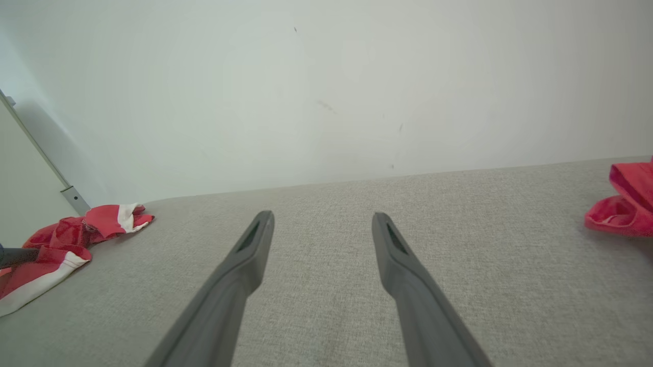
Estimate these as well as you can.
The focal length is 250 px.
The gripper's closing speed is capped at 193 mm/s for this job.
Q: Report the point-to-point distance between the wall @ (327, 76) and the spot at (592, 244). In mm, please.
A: 514
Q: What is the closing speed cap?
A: The closing speed is capped at 193 mm/s.
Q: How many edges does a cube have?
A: Twelve edges
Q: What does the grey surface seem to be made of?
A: Woven fabric
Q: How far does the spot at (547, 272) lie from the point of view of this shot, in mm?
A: 160
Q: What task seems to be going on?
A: Handling red cloth
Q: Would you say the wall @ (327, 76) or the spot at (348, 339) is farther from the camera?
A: wall @ (327, 76)
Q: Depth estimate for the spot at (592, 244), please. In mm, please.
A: 167
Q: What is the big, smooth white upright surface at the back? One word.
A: Wall
